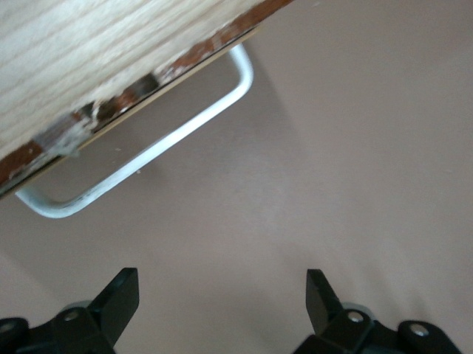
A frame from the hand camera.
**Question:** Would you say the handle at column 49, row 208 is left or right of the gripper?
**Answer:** Left, that's it.

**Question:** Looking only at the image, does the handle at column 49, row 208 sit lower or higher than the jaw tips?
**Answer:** In the image, the handle at column 49, row 208 appears higher than the jaw tips.

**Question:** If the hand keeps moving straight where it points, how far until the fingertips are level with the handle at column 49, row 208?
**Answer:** That'd be 1.6 cm.

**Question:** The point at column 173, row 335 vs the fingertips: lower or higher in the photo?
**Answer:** The point at column 173, row 335 is lower in the photo.

